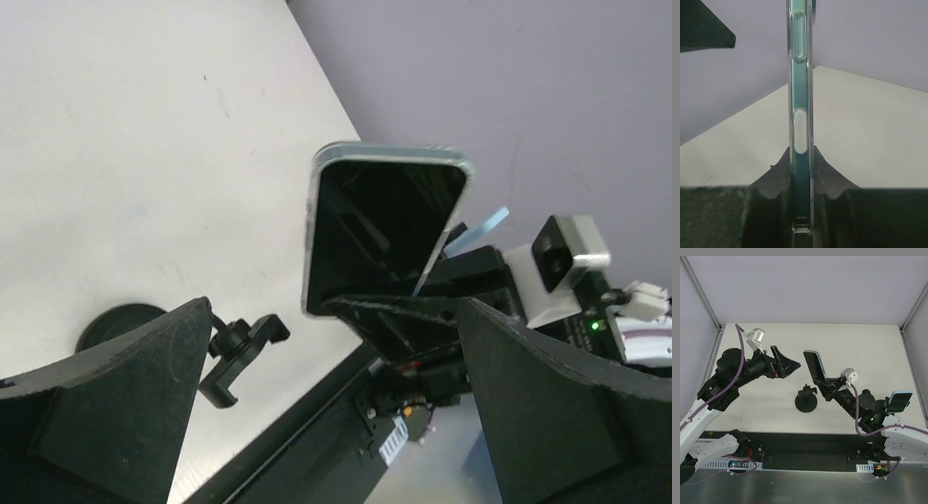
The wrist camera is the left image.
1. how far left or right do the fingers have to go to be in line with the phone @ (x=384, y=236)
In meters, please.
0.026 m right or so.
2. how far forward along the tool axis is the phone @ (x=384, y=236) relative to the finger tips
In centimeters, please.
6.9 cm along the approach axis.
